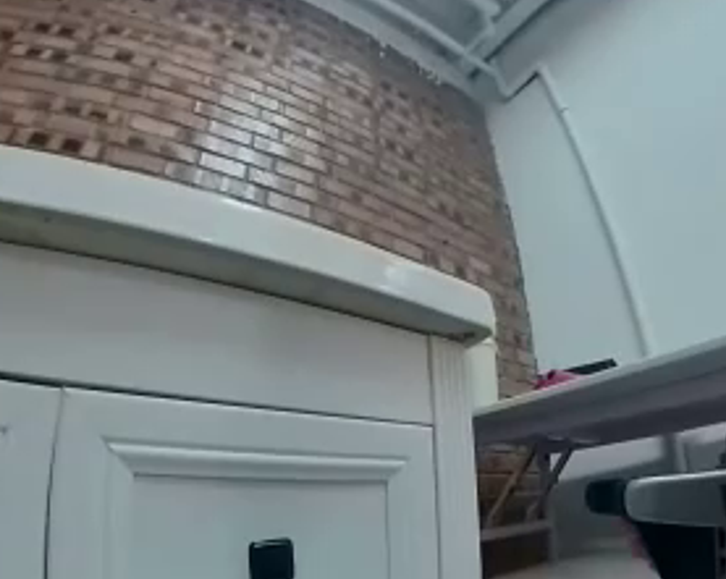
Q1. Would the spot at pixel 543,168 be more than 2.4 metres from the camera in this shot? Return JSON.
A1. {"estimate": false}

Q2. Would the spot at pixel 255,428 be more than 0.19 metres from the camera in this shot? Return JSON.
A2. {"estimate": true}

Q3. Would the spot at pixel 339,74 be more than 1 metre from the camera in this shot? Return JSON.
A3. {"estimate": true}

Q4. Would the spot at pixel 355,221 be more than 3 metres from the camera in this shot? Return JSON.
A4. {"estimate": false}

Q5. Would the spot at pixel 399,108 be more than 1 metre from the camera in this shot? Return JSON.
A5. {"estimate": true}

